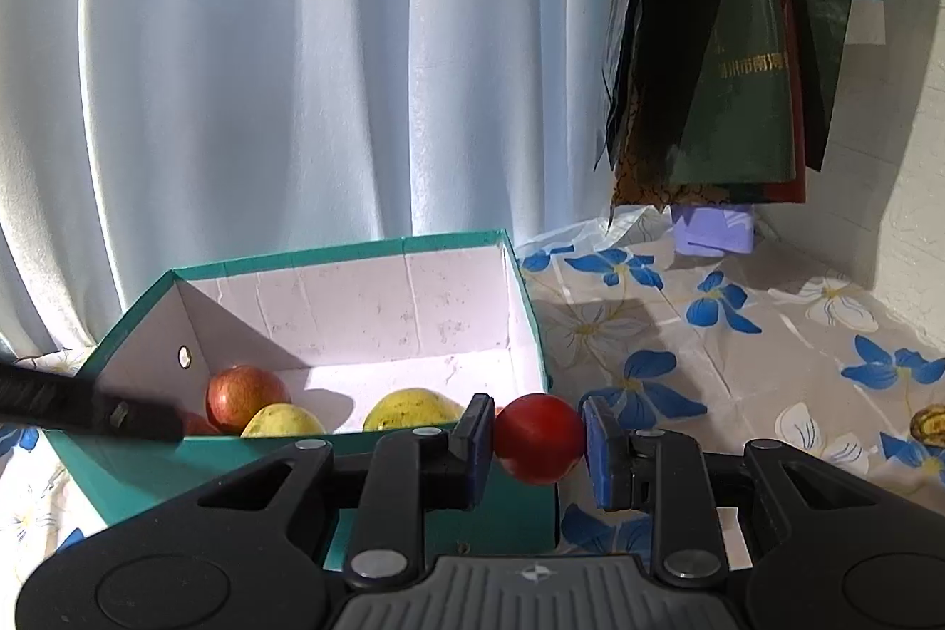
The camera is separated from the teal box by 16 inches.
From the look of it, the tomato at (x=538, y=433) is 5 inches from the camera.
The tomato at (x=538, y=433) is roughly 1 inch across.
